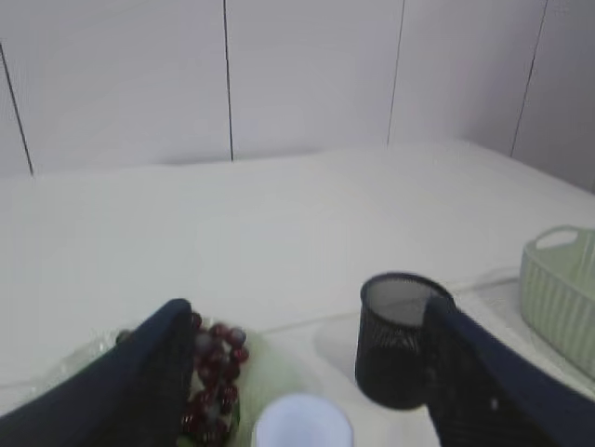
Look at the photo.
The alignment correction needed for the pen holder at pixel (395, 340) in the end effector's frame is 8cm right and 18cm down.
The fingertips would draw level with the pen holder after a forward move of 23cm.
